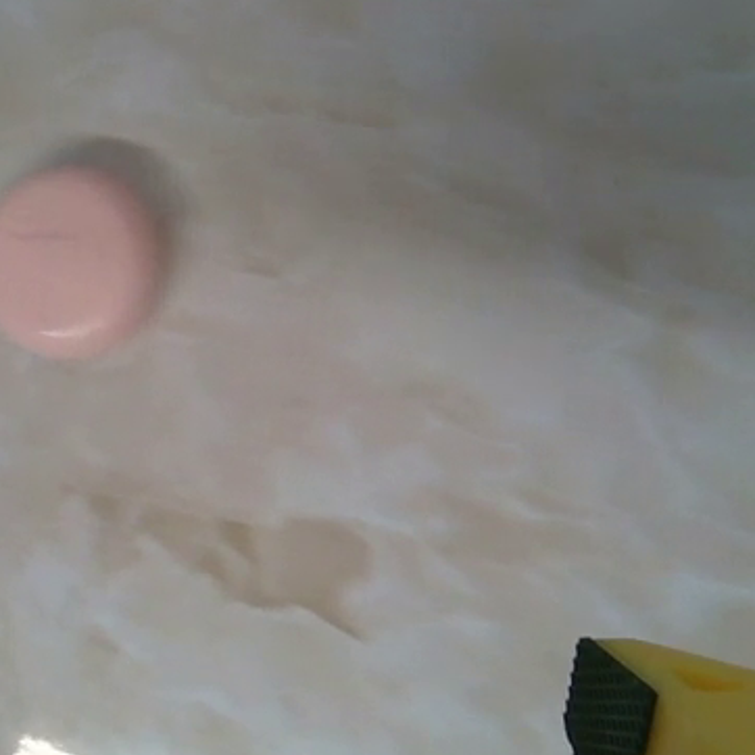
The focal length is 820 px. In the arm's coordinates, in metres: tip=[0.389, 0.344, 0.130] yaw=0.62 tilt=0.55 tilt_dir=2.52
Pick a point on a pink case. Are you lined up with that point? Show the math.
Pink case: at (71, 259)
Going straight down, the gripper lands at: (355, 541)
Gap right in the image ≈ -0.072 m
Gap up in the image ≈ 0.072 m
Image right, in the arm's axes = (cos(yaw), sin(yaw)) = (cos(0.62), sin(0.62)) = (0.814, 0.581)
Image up, in the arm's axes = (-sin(yaw), cos(yaw)) = (-0.581, 0.814)
Move = gap right * image right + gap up * image up = -0.072 * (0.814, 0.581) + 0.072 * (-0.581, 0.814) = (-0.100, 0.017) m
Goal = tip + move = (0.389, 0.344) + (-0.100, 0.017) = (0.289, 0.361) m
Distance to move = sqrt((-0.100)^2 + 0.017^2) = 0.101 m
Lined up (within 0.02 m)? 0.101 >= 0.02, so no
